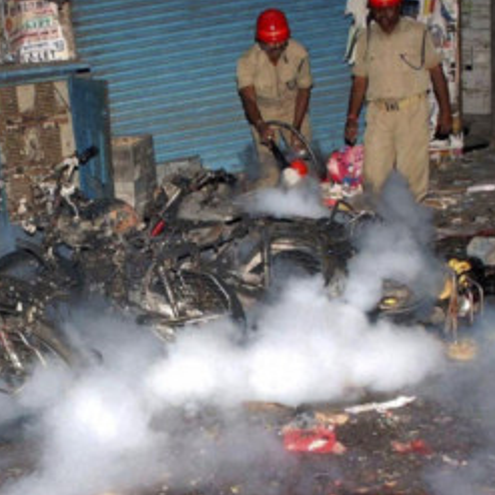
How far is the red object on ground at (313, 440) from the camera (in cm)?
497.3
